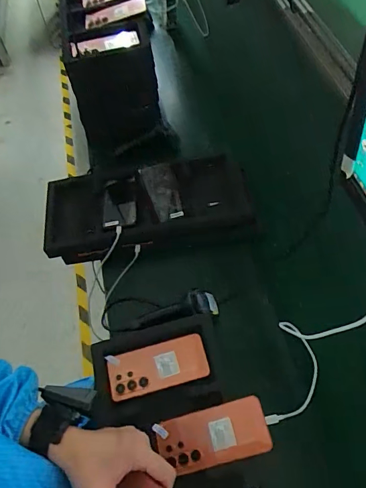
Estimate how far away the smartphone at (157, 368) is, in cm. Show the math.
Edges: (109, 380), (205, 354)
Real size parallel to the image plane: about 17.5 cm
Size in the image = sqrt((205 - 109)^2 + (380 - 354)^2) = 99 px
Focal length: about 390 px
Depth = focal length * real size / size in the image = 390 * 17.5 / 99 = 68.9 cm
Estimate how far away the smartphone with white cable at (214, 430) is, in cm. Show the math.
Edges: (158, 453), (266, 421)
Real size parallel to the image plane: about 17.3 cm
Size in the image = sqrt((266 - 158)^2 + (453 - 421)^2) = 113 px
Depth = focal length * real size / size in the image = 390 * 17.3 / 113 = 59.7 cm
